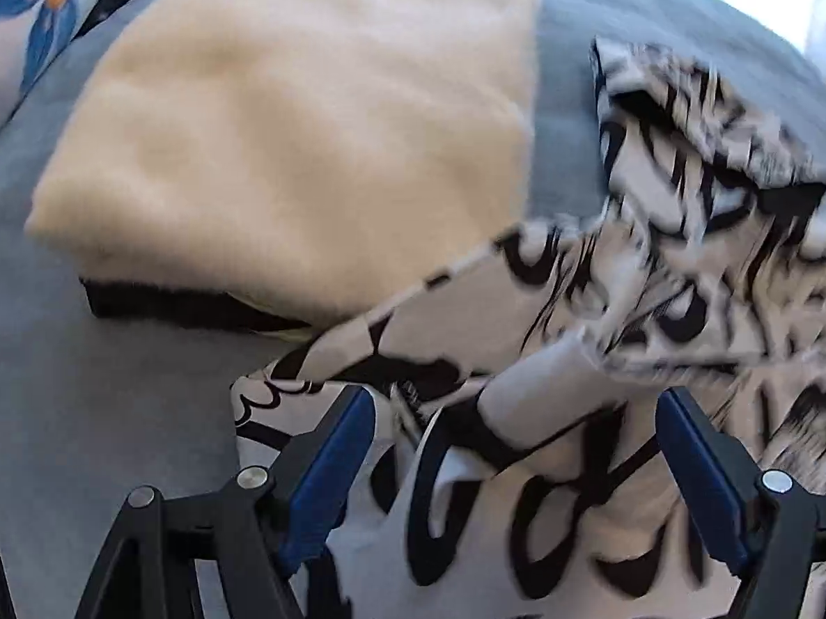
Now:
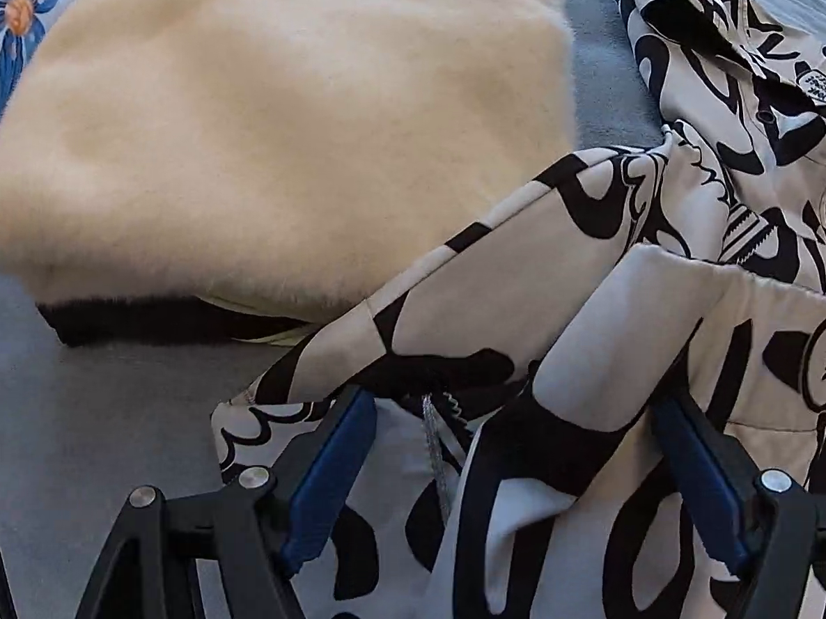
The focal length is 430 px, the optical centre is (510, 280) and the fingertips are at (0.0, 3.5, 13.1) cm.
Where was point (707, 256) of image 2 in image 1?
[622, 310]
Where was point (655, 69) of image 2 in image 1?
[612, 145]
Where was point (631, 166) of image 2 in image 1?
[560, 241]
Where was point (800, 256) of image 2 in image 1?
[709, 316]
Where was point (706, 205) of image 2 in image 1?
[628, 269]
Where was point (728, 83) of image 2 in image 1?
[676, 162]
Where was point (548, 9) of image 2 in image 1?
[520, 108]
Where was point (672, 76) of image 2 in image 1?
[625, 153]
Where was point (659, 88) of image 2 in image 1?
[612, 162]
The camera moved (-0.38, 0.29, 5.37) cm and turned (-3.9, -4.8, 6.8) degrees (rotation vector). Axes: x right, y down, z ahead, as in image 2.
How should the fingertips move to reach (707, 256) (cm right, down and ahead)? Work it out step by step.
Same point in image 1: (622, 310)
Lens distortion: too large to triangulate
Depth ≈ 17.2 cm
Right of the camera ≈ 8.5 cm
Down from the camera ≈ -1.0 cm
From the fingertips = (right, down, depth) - fingertips = (8.5, -1.0, 17.2) - (0.0, 3.5, 13.1) = (8.5, -4.5, 4.1) cm
Would closing now pinch that exact spot? no
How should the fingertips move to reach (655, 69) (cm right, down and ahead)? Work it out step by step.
Same point in image 1: (612, 145)
Lens distortion: too large to triangulate
Depth ≈ 23.3 cm
Right of the camera ≈ 9.0 cm
Down from the camera ≈ -13.1 cm
From the fingertips = (right, down, depth) - fingertips = (9.0, -13.1, 23.3) - (0.0, 3.5, 13.1) = (9.0, -16.6, 10.2) cm
Would closing now pinch that exact spot? no
